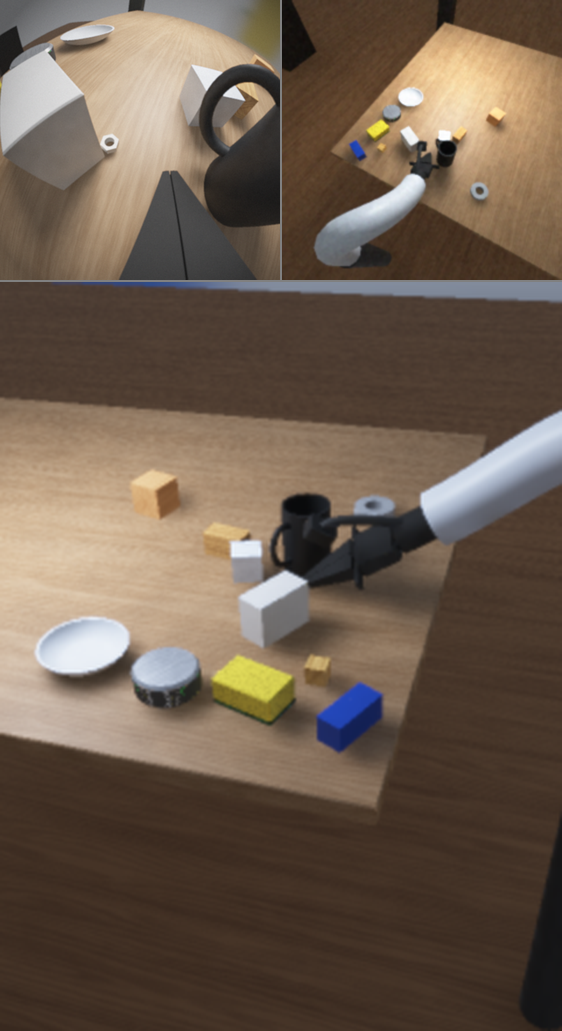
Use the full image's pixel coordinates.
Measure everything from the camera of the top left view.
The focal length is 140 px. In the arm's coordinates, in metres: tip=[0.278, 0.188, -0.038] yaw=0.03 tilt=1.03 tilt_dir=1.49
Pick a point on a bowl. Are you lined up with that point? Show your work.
Bowl: at (87, 33)
Spot straight below the gripper: (167, 175)
Error right in the image ~ -0.172 m
Error up in the image ~ 0.314 m
Image right, in the arm's axes = (cos(yaw), sin(yaw)) = (cos(0.03), sin(0.03)) = (1.000, 0.030)
Image up, in the arm's axes = (-sin(yaw), cos(yaw)) = (-0.030, 1.000)
Move = error right * image right + error up * image up = -0.172 * (1.000, 0.030) + 0.314 * (-0.030, 1.000) = (-0.181, 0.309) m
New position = tip + move = (0.278, 0.188) + (-0.181, 0.309) = (0.097, 0.497) m
Length of the move = sqrt((-0.181)**2 + 0.309**2) = 0.358 m
Lined up (within 0.02 m)? 0.358 >= 0.02, so no
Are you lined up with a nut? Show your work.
Nut: at (108, 140)
Spot straight below the gripper: (167, 175)
Error right in the image ~ -0.048 m
Error up in the image ~ 0.026 m
Image right, in the arm's axes = (cos(yaw), sin(yaw)) = (cos(0.03), sin(0.03)) = (1.000, 0.030)
Image up, in the arm's axes = (-sin(yaw), cos(yaw)) = (-0.030, 1.000)
Move = error right * image right + error up * image up = -0.048 * (1.000, 0.030) + 0.026 * (-0.030, 1.000) = (-0.049, 0.025) m
New position = tip + move = (0.278, 0.188) + (-0.049, 0.025) = (0.229, 0.213) m
Length of the move = sqrt((-0.049)**2 + 0.025**2) = 0.055 m
Lined up (within 0.02 m)? 0.055 >= 0.02, so no
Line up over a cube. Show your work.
Cube: at (197, 91)
Spot straight below the gripper: (167, 175)
Error right in the image ~ 0.024 m
Error up in the image ~ 0.063 m
Image right, in the arm's axes = (cos(yaw), sin(yaw)) = (cos(0.03), sin(0.03)) = (1.000, 0.030)
Image up, in the arm's axes = (-sin(yaw), cos(yaw)) = (-0.030, 1.000)
Move = error right * image right + error up * image up = 0.024 * (1.000, 0.030) + 0.063 * (-0.030, 1.000) = (0.022, 0.064) m
New position = tip + move = (0.278, 0.188) + (0.022, 0.064) = (0.300, 0.252) m
Length of the move = sqrt(0.022**2 + 0.064**2) = 0.068 m
Lined up before moving (within 0.02 m)? 0.068 >= 0.02, so no
